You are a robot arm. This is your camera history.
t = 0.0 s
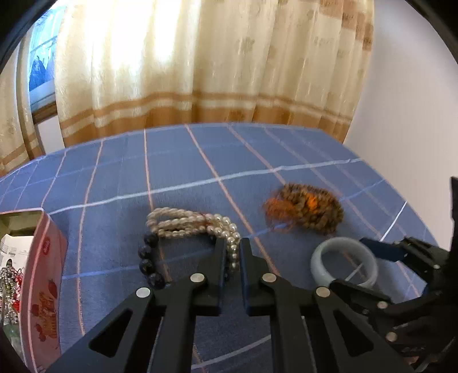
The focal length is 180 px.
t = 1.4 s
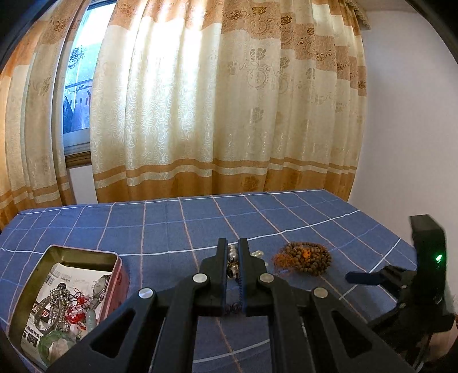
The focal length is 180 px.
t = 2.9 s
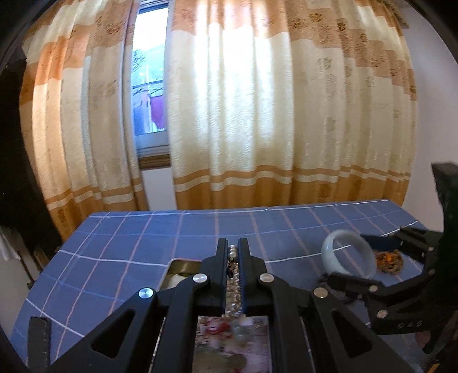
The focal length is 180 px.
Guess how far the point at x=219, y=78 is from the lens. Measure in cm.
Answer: Looking through the camera, the point at x=219, y=78 is about 57.4 centimetres away.
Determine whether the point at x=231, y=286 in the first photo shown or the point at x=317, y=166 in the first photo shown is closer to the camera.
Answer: Out of the point at x=231, y=286 in the first photo shown and the point at x=317, y=166 in the first photo shown, closest to the camera is the point at x=231, y=286 in the first photo shown.
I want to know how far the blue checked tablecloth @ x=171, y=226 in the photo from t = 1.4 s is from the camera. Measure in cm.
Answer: From where the picture was taken, the blue checked tablecloth @ x=171, y=226 in the photo from t = 1.4 s is about 33.9 centimetres away.
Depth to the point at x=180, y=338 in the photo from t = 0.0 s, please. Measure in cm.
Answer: The point at x=180, y=338 in the photo from t = 0.0 s has a depth from the camera of 4.1 centimetres.
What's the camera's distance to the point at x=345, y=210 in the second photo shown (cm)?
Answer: The point at x=345, y=210 in the second photo shown appears at a camera distance of 46.6 centimetres.
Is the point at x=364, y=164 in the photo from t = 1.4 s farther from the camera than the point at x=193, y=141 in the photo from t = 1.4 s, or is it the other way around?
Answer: Of the point at x=364, y=164 in the photo from t = 1.4 s and the point at x=193, y=141 in the photo from t = 1.4 s, the more remote from the camera is the point at x=364, y=164 in the photo from t = 1.4 s.
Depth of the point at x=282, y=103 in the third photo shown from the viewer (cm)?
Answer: The point at x=282, y=103 in the third photo shown is at a depth of 66.7 centimetres.
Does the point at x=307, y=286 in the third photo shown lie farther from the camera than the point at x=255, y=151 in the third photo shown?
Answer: no
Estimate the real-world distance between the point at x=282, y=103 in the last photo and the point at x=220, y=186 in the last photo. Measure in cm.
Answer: The straight-line distance between the point at x=282, y=103 in the last photo and the point at x=220, y=186 in the last photo is 45.8 centimetres.
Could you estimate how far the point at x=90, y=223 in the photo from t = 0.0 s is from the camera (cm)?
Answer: In camera coordinates, the point at x=90, y=223 in the photo from t = 0.0 s has a depth of 14.6 centimetres.
